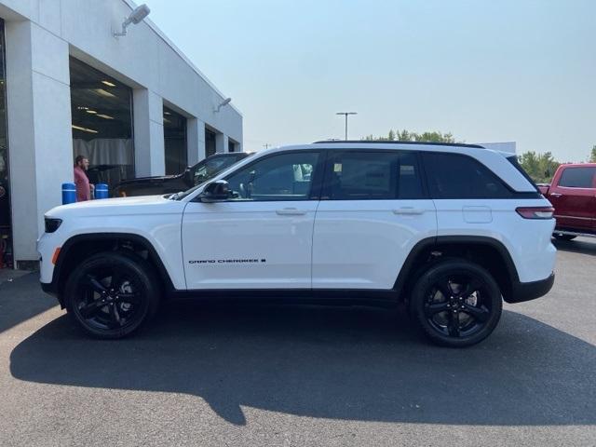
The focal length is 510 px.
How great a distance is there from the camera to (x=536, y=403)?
3.71 metres

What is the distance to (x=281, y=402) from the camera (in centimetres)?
367

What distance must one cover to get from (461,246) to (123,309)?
10.8 feet

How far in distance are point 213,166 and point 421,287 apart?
737cm

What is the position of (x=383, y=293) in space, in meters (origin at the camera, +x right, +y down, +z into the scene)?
(0.80, 0.66, 4.77)

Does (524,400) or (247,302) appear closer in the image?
(524,400)

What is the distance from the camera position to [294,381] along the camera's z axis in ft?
13.2

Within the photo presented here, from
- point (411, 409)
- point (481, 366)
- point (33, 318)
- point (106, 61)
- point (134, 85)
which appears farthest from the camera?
point (134, 85)

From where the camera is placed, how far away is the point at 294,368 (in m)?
4.28

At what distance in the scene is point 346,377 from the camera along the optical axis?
13.5 feet

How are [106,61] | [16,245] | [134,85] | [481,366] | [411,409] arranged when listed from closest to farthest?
[411,409] < [481,366] < [16,245] < [106,61] < [134,85]

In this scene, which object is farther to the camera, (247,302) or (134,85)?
(134,85)

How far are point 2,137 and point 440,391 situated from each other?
26.0ft

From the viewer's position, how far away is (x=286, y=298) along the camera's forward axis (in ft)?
15.9

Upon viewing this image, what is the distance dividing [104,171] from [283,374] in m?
12.7

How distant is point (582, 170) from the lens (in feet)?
37.4

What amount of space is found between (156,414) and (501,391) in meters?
2.56

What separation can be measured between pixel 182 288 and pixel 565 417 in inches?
129

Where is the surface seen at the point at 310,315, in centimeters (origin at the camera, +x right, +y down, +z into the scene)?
(14, 105, 584)

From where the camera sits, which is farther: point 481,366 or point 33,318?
point 33,318

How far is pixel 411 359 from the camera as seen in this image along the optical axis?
14.8ft

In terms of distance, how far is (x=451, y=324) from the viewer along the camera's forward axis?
482 centimetres

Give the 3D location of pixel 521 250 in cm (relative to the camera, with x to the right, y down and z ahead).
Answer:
(205, 24, 466)
